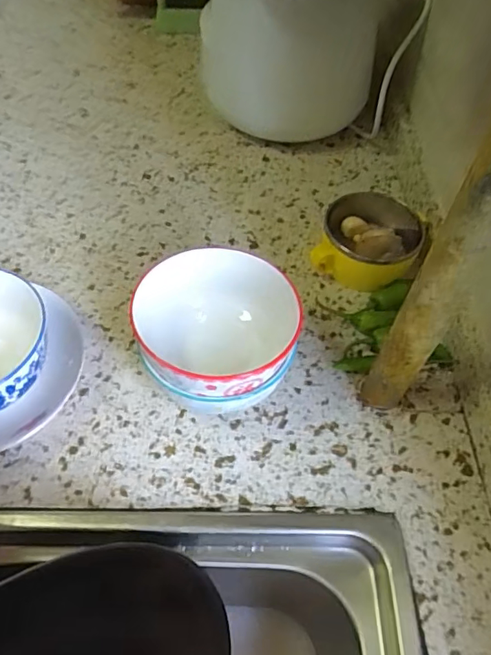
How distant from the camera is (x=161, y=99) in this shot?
2.285 feet

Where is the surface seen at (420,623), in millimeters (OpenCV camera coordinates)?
(119, 200, 346)

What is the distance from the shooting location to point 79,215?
563mm

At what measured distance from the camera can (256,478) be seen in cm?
39.9

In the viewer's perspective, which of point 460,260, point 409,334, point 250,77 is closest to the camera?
point 460,260

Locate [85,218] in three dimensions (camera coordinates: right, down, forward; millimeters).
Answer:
(-176, -120, 561)

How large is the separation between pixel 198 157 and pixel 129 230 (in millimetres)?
148

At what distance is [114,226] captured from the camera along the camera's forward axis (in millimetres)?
554

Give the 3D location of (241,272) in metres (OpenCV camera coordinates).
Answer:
(-0.003, -0.046, 0.423)

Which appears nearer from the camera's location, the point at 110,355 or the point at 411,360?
the point at 411,360

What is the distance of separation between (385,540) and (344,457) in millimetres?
70

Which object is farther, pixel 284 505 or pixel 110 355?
pixel 110 355

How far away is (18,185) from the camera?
1.924 feet

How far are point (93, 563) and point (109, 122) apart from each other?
528mm

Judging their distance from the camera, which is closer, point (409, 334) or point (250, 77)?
point (409, 334)

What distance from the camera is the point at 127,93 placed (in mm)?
702

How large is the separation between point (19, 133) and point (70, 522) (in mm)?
502

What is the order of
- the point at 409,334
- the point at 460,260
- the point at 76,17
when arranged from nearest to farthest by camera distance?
the point at 460,260, the point at 409,334, the point at 76,17

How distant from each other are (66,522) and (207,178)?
40.8cm

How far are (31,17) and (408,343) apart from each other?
0.836m

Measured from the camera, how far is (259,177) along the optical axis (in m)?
0.615

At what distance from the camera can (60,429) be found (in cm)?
41.7

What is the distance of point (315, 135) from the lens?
0.634 m
